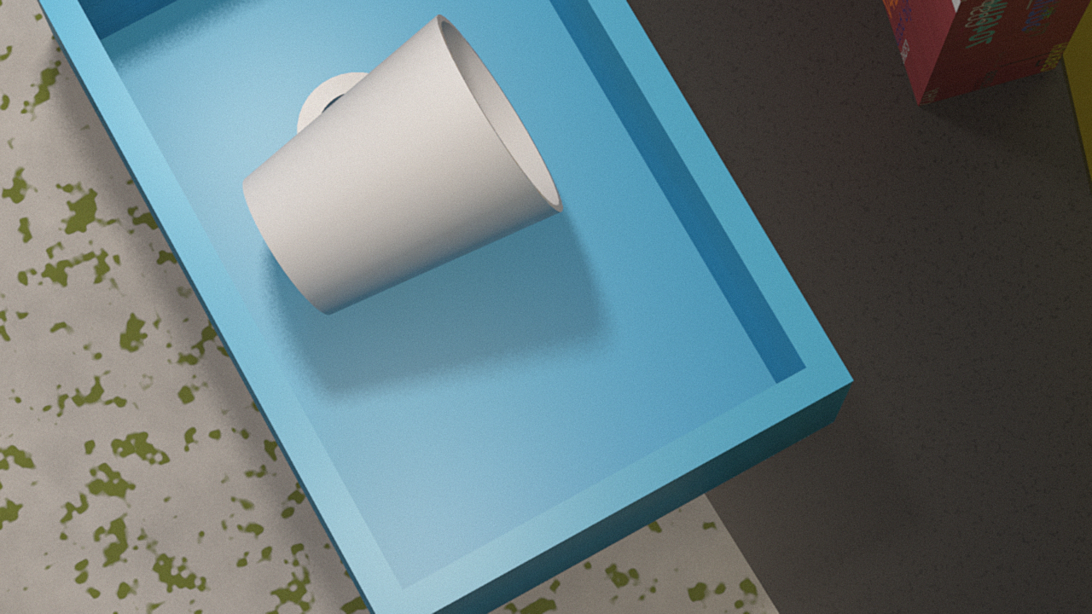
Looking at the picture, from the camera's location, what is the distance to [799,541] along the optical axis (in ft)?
3.910

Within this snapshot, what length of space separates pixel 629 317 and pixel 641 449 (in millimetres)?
55

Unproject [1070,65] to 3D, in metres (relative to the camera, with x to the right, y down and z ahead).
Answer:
(0.364, -0.168, 2.073)

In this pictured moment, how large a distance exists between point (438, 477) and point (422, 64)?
172 mm

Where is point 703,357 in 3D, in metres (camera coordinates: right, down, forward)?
(0.064, 0.020, 1.206)

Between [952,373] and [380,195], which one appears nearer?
[380,195]

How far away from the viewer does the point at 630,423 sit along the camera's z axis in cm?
120.0

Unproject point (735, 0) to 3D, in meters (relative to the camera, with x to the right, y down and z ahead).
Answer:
(0.079, -0.128, 1.248)

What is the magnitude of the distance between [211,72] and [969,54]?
0.311 metres

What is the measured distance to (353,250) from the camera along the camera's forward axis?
3.736 ft

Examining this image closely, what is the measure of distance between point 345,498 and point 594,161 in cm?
19.5

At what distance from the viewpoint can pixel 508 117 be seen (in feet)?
3.940

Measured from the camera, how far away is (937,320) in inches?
47.81

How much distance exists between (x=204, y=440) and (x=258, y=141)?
12.6 cm

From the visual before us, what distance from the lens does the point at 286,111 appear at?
1.231 m

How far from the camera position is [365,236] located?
44.72 inches

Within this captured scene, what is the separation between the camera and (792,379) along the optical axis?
3.709 ft

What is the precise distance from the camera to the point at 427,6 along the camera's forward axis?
1.243 meters

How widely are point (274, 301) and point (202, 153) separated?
0.229ft

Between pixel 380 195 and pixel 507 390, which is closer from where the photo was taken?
pixel 380 195
